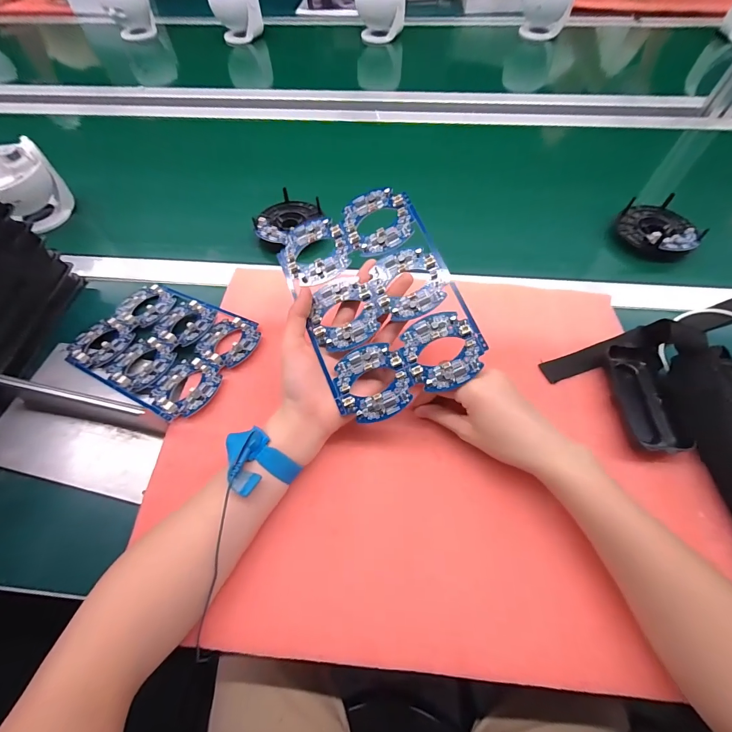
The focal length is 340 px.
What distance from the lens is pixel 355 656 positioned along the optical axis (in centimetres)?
26.0

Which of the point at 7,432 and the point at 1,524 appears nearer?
the point at 1,524

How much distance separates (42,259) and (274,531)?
1.408 ft

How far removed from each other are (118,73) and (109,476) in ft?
4.698

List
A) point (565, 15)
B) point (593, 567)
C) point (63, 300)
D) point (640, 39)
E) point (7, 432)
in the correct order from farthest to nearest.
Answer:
point (640, 39)
point (565, 15)
point (63, 300)
point (7, 432)
point (593, 567)

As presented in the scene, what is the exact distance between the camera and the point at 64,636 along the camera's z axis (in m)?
0.226

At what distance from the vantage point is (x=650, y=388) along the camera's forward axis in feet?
1.135

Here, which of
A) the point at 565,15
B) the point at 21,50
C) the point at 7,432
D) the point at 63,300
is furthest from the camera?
the point at 21,50

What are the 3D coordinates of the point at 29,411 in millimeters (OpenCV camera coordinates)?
(-354, 48, 360)

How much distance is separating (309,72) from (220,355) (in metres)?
1.255

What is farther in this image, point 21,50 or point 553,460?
point 21,50

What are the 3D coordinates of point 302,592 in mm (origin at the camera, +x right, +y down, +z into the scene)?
(-51, 183, 276)

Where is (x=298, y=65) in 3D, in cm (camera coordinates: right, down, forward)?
(-22.3, -99.8, 113.4)

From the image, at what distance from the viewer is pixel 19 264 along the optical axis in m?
0.388

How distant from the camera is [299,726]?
388 mm

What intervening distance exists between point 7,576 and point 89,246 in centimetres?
52.6

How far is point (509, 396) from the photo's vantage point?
11.23 inches

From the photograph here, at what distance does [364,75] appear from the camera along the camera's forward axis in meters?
0.940

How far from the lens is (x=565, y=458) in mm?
266

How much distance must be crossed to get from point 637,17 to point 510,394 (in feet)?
4.416

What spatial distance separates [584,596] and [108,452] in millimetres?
438

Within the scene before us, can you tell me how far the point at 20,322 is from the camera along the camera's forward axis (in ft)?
1.282

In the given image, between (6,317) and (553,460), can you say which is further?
(6,317)
